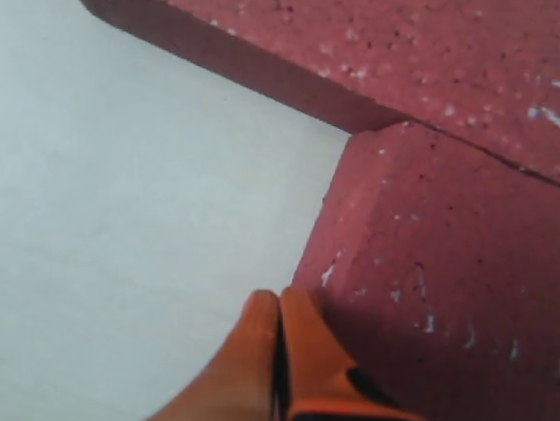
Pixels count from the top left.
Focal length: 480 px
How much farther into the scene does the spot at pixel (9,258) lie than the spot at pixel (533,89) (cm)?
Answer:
3.0 cm.
